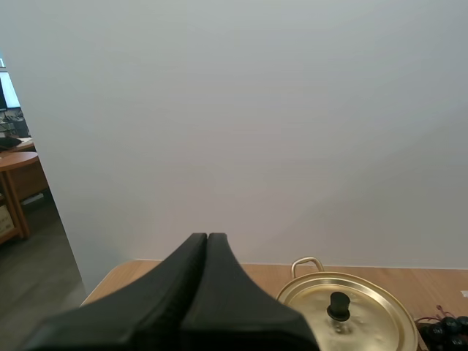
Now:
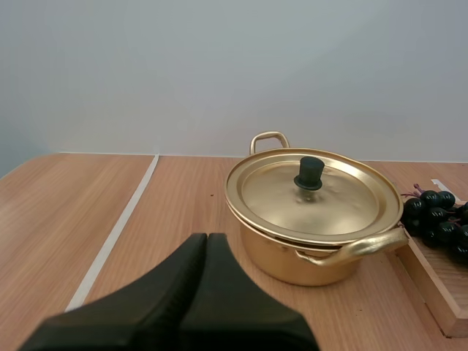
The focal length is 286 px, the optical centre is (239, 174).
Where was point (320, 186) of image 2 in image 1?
[348, 317]
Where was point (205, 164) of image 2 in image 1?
[253, 272]
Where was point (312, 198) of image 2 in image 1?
[342, 329]
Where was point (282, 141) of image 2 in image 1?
[317, 265]
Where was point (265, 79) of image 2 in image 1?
[301, 205]
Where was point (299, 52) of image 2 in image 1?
[327, 186]
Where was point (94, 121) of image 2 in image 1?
[166, 236]
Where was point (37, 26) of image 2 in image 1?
[133, 175]
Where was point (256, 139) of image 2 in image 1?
[296, 264]
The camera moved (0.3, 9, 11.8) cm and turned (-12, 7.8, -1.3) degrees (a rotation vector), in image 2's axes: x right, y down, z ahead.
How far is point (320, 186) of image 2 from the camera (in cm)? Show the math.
Same point in image 1: (348, 317)
Lens distortion: small
Corrected for the turn = (348, 317) rotated by (12, -7.8, 1.3) degrees = (297, 246)
Parallax in y = 246 - 186 = 60 px
Pixels from centre = 246 - 174 = 72 px
Depth = (focal length × move down - pixels from centre × move ahead) / parallax = (286 × 9 - 72 × 11.8) / 60 = (2574 - 849.6) / 60 = 1724.4 / 60 = 28.7 cm
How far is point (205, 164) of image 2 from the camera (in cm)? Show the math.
Same point in image 1: (253, 272)
Lens distortion: small
Corrected for the turn = (253, 272) rotated by (12, -7.8, 1.3) degrees = (213, 209)
Parallax in y = 209 - 164 = 45 px
Pixels from centre = 209 - 174 = 35 px
Depth = (focal length × move down - pixels from centre × move ahead) / parallax = (286 × 9 - 35 × 11.8) / 45 = (2574 - 413) / 45 = 2161 / 45 = 48.0 cm
